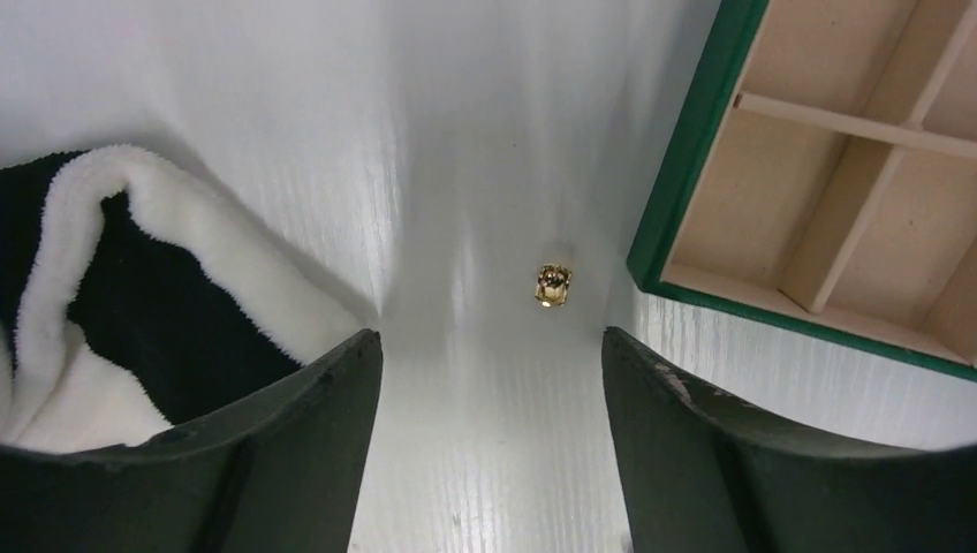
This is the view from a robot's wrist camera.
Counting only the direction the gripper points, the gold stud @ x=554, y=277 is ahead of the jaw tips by 0.011 m.
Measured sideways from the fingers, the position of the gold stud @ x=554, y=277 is 0.019 m to the right.
